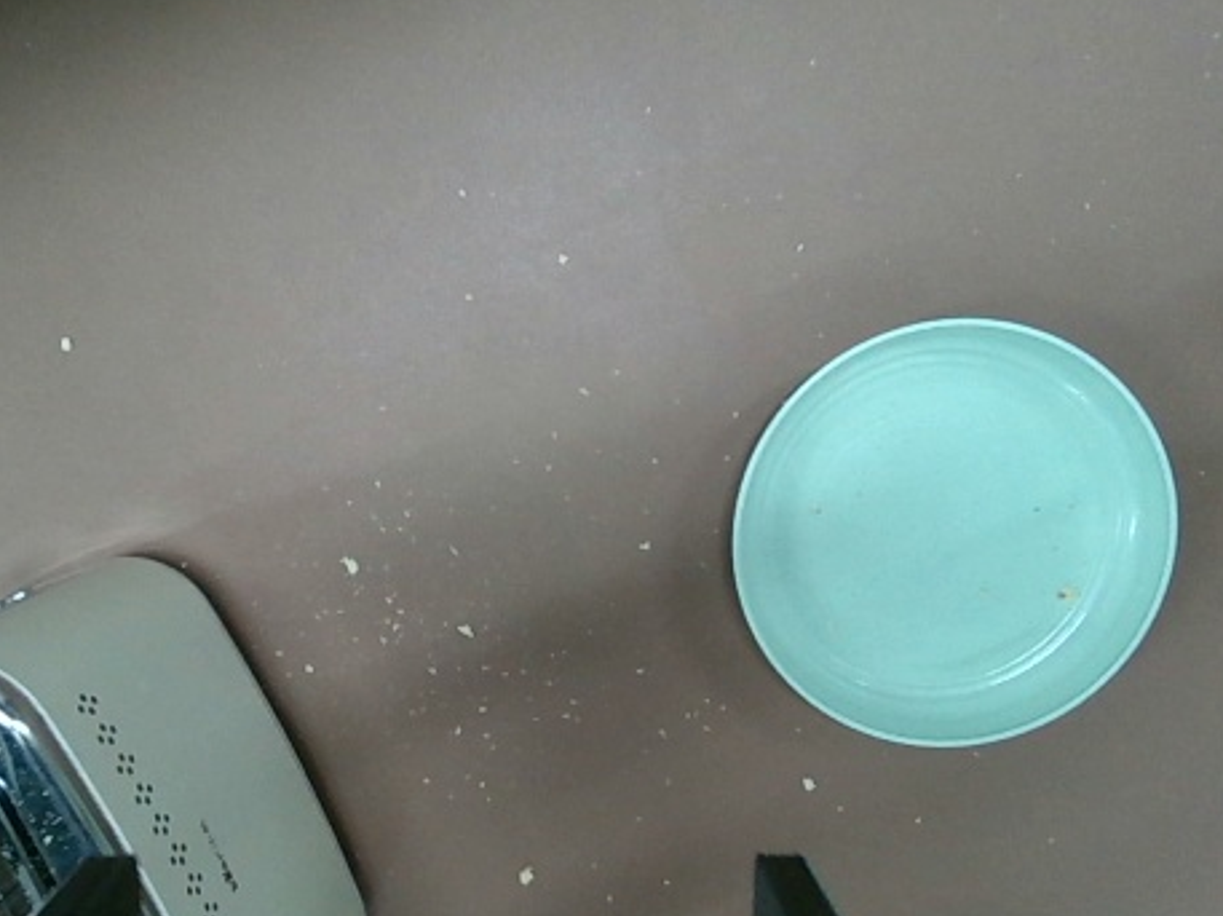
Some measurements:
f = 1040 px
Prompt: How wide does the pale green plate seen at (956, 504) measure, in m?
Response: 0.199 meters

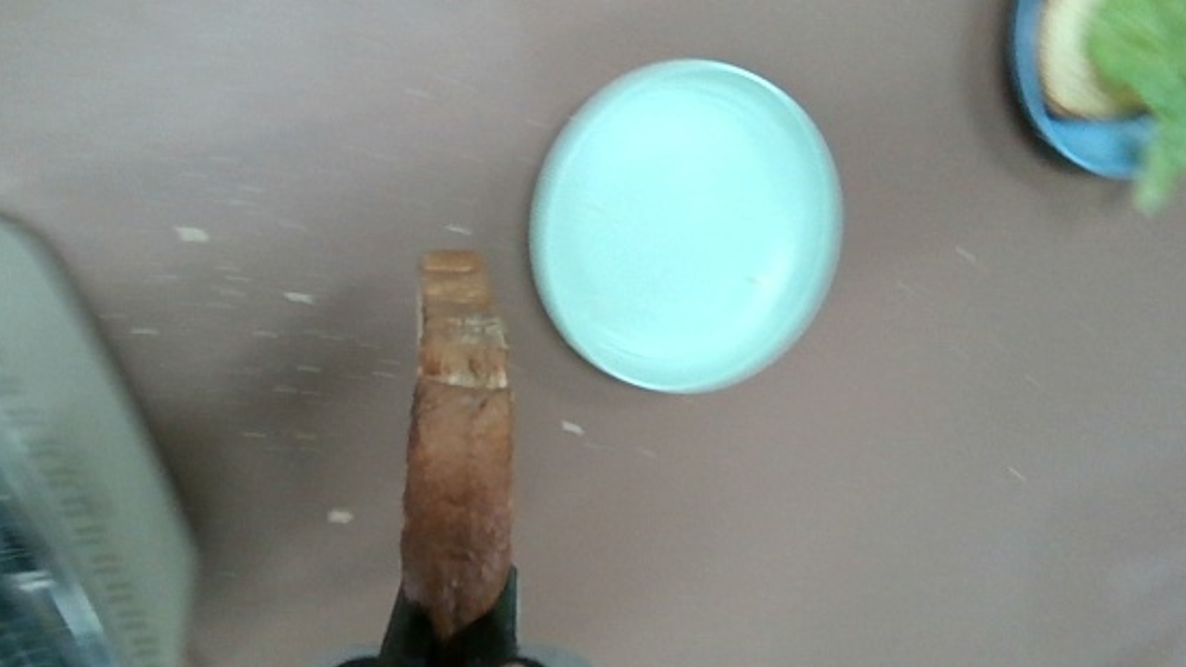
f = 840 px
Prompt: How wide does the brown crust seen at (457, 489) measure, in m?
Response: 0.017 meters

